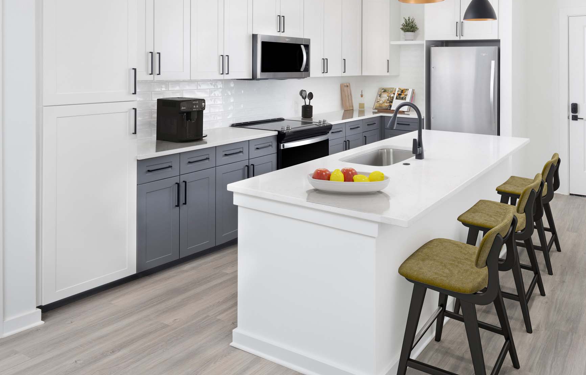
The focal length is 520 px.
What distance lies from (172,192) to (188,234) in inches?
14.5

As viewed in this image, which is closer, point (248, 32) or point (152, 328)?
point (152, 328)

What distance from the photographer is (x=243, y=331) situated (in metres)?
2.77

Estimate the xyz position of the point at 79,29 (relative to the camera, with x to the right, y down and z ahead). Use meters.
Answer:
(-1.24, -0.93, 3.11)

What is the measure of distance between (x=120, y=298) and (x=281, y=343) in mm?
1311

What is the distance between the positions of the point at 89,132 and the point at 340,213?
1785mm

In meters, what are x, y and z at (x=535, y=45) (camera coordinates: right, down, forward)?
(2.87, -1.69, 5.94)

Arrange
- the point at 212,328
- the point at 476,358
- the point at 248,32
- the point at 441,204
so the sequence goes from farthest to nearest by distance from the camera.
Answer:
the point at 248,32 → the point at 212,328 → the point at 441,204 → the point at 476,358

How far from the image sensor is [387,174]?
291cm

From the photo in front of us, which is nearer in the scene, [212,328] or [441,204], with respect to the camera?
[441,204]

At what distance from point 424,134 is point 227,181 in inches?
68.4

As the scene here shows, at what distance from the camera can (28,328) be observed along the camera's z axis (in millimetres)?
3044

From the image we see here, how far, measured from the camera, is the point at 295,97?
5892 millimetres

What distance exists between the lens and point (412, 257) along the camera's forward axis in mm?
2339

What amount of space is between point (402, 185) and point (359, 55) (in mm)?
4117

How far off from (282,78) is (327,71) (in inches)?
33.6

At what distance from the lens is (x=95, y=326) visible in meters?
3.06

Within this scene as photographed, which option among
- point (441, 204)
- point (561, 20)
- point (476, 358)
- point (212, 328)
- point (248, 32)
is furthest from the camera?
point (561, 20)

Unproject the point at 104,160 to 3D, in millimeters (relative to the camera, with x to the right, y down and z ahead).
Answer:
(-1163, -172, 3343)

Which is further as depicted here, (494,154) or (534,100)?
(534,100)

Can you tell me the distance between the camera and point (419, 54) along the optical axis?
6.55m

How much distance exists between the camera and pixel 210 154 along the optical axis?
4051 mm

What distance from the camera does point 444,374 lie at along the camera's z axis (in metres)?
2.15
